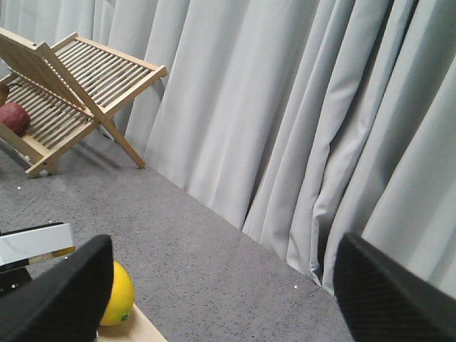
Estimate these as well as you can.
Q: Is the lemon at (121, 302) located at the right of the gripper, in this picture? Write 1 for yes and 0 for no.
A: 0
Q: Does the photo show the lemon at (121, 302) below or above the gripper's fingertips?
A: The lemon at (121, 302) appears below the gripper's fingertips in the photo.
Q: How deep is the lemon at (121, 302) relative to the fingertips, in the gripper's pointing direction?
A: 21.1 cm in the pointing direction.
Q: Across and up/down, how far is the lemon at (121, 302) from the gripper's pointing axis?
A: The gripper should go 11.7 cm left and 20.8 cm down.
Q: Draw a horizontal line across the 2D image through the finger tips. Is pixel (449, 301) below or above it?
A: Pixel (449, 301) appears below the finger tips in the 2D image.
